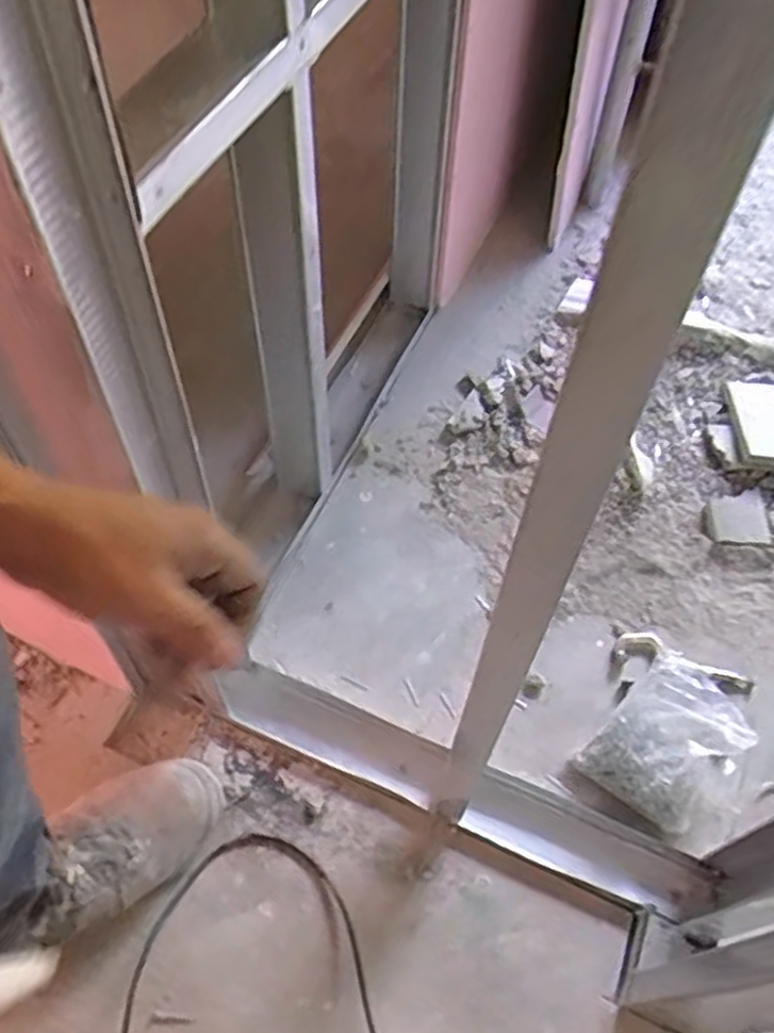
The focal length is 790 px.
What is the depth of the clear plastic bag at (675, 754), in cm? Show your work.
Endpoints: (712, 667), (610, 794)
Real size ≈ 18.3 cm
Apparent size = √((712 - 610)² + (794 - 667)²) = 163 px
Depth = focal length · real size / apparent size = 790 · 18.3 / 163 = 88.7 cm
